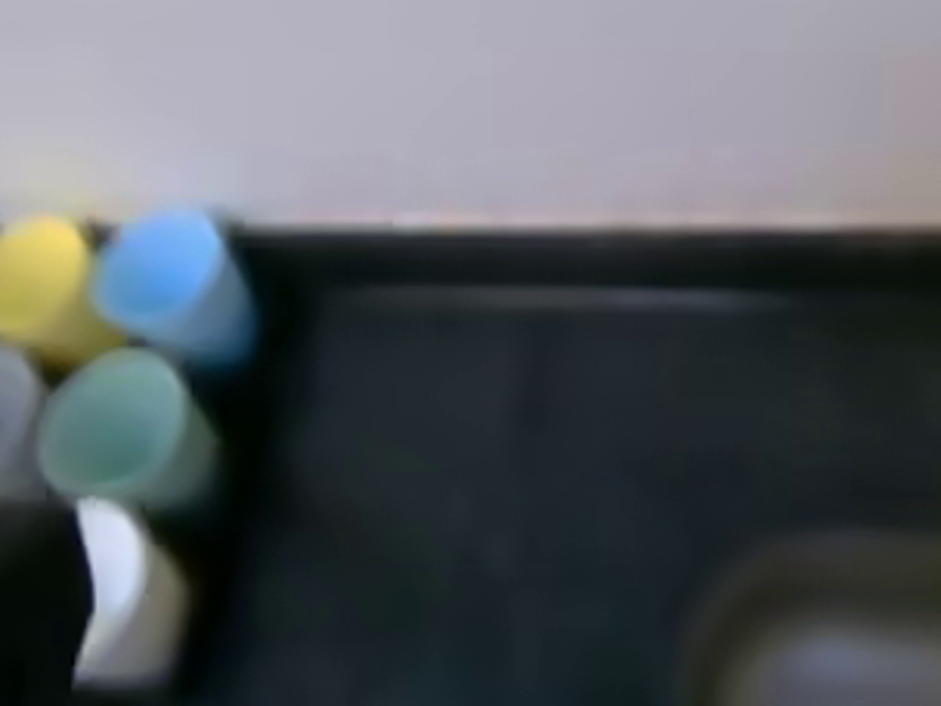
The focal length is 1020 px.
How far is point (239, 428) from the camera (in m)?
0.566
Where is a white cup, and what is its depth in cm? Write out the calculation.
Pixel: (140, 599)
Edge pixels: (130, 689), (133, 516)
Span in pixels = √((133 − 130)² + (689 − 516)²) = 173 px
True span ≈ 8.1 cm
Depth = focal length × true span ÷ span in pixels = 1020 × 8.1 ÷ 173 = 47.8 cm
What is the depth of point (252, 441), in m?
0.574
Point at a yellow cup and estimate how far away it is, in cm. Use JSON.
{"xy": [23, 283], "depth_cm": 58.0}
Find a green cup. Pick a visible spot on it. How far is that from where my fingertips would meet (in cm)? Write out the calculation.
Where the fingertips would meet: pixel (589, 532), depth ≈ 9.9 cm
Green cup: pixel (128, 444), depth ≈ 51.9 cm
Ahead = object depth − fingertip depth = 51.9 − 9.9 = 42.0 cm
Right of the fingertips ≈ -23.5 cm
Down from the fingertips ≈ 8.4 cm
Distance = √(ahead² + right² + down²) = √(42.0² + (-23.5)² + 8.4²) = 48.9 cm
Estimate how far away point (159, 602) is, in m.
0.474
